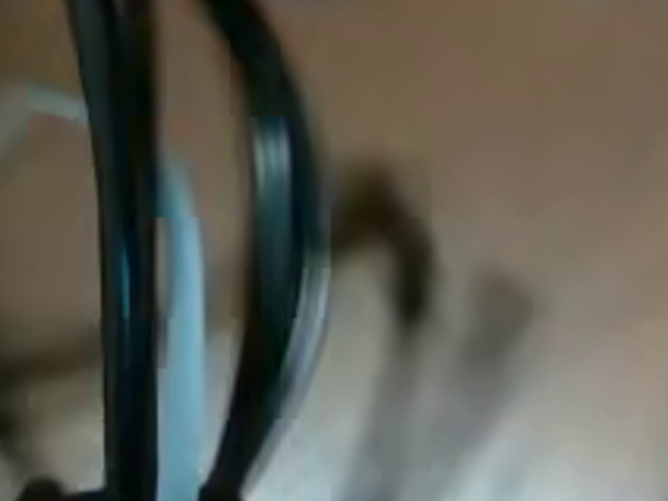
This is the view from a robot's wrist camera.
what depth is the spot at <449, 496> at Roughly 24.1 cm
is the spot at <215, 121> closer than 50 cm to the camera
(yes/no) Yes
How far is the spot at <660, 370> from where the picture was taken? Roughly 25.1 cm
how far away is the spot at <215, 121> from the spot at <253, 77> Roughly 1.3 cm
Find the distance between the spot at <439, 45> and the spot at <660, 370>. Roughly 8.9 cm
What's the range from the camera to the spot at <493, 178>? Roughly 23.6 cm
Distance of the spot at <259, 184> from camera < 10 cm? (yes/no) No
